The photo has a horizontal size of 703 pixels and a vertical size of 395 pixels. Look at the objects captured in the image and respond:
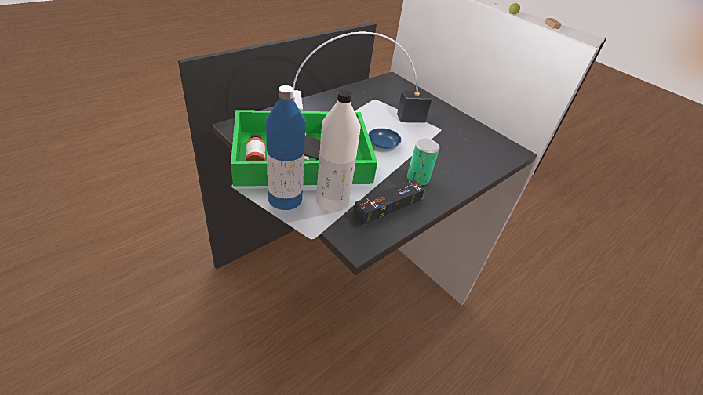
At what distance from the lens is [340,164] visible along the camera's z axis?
0.940 metres

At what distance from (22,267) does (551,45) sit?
7.480 feet

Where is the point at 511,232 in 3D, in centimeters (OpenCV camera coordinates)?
(92.4, 20.2, 235.1)

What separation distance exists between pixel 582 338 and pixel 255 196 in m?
1.685

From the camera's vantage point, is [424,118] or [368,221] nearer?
[368,221]

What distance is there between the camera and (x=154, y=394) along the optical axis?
149.0 cm

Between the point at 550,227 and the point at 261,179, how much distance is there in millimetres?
1974

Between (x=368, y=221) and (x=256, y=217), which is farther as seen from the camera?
(x=256, y=217)

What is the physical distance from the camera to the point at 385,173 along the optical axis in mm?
1184

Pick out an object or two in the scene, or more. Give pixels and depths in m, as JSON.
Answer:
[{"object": "bottle", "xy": [285, 152], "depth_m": 0.905}, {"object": "box", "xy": [388, 201], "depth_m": 1.038}, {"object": "bowl", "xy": [384, 138], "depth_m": 1.314}]

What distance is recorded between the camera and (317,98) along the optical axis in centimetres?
146.6

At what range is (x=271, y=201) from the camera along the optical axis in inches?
40.21

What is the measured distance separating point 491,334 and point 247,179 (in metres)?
1.366

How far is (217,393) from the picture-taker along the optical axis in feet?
4.983

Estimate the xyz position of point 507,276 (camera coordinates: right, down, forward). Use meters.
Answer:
(0.806, 0.408, 2.102)

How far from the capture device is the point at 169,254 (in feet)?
6.434

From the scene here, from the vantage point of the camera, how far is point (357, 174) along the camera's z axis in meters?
1.109

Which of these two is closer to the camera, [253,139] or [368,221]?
[368,221]
